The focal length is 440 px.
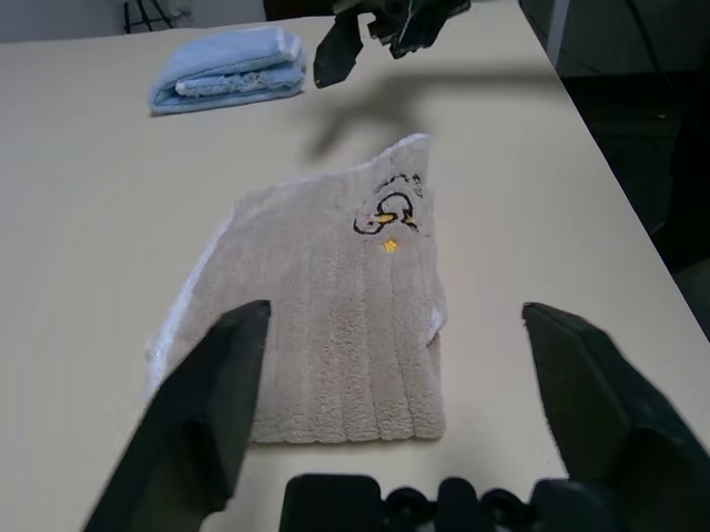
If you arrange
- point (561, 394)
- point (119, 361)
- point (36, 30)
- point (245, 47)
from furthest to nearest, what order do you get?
point (36, 30), point (245, 47), point (119, 361), point (561, 394)

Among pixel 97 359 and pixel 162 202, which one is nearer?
pixel 97 359

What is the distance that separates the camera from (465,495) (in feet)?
0.219

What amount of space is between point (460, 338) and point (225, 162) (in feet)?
0.875

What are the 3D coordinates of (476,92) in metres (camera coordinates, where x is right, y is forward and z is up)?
(0.131, 0.466, 0.191)

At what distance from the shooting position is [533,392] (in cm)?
21.0

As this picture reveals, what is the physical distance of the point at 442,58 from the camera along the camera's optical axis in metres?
0.540

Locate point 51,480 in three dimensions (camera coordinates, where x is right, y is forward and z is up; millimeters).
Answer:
(-134, 194, -93)

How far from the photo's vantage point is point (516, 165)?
1.165 ft

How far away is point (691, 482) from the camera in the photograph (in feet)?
0.219

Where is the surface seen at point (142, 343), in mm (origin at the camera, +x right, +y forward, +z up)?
(-119, 247, -41)

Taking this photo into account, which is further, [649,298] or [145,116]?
[145,116]

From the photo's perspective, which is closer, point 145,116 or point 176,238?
point 176,238

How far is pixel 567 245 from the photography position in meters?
0.283

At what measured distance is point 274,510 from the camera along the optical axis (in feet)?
0.579

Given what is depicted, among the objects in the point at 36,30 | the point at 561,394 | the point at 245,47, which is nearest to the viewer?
the point at 561,394

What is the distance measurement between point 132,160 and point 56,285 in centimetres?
16.6

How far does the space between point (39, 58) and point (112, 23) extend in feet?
5.162

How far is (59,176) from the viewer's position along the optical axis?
40.0cm

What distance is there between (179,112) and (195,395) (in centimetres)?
47.9

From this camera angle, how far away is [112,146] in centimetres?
43.6

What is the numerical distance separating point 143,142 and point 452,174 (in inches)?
12.00

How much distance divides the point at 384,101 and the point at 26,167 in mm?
360
